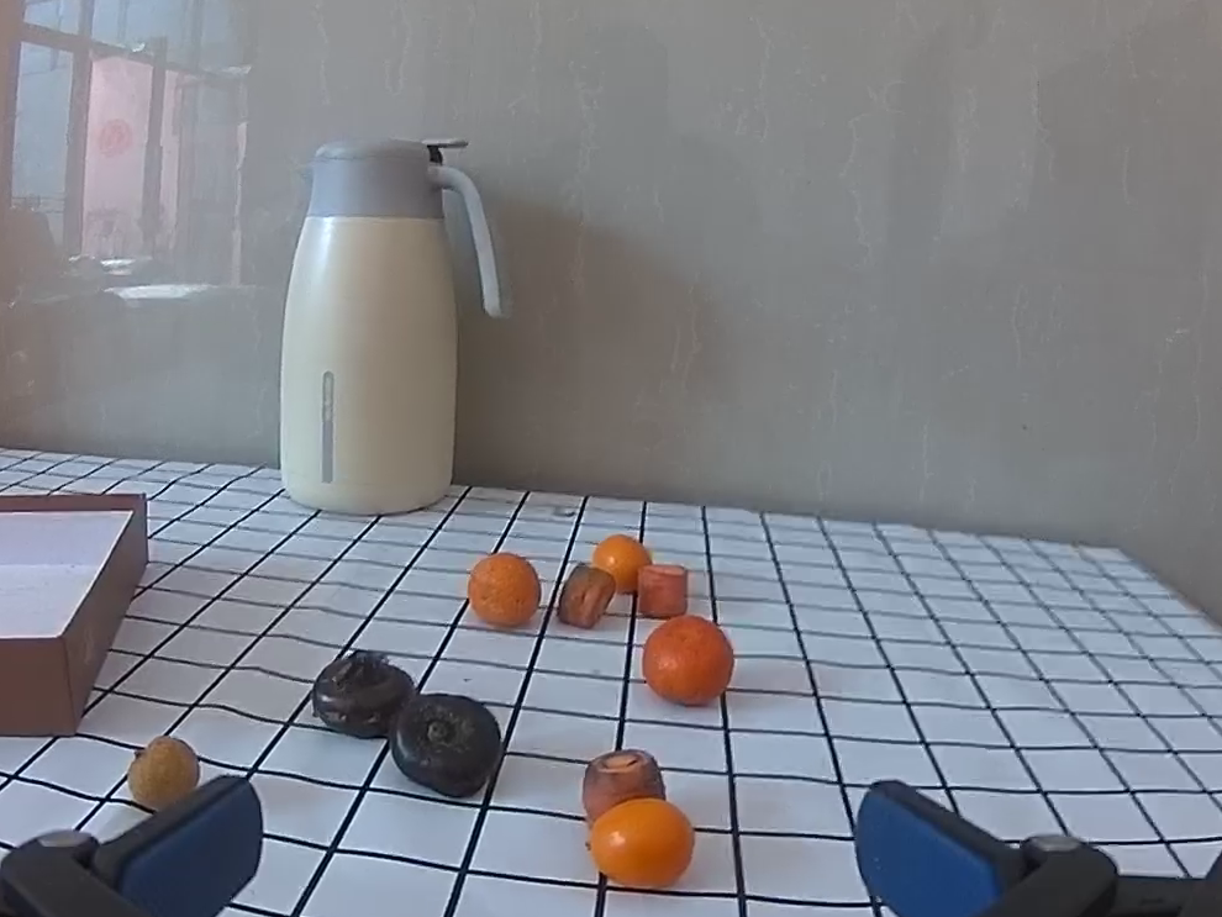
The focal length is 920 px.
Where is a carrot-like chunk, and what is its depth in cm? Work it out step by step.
Pixel: (620, 784)
Opposite edges: (581, 793), (659, 768)
Apparent size = sqrt((659 - 581)**2 + (793 - 768)**2) = 82 px
True size ~ 3.0 cm
Distance from the camera = focal length * true size / apparent size = 920 * 3.0 / 82 = 33.7 cm
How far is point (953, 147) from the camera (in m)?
0.66
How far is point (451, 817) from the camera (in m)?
0.34
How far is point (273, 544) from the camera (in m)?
0.61
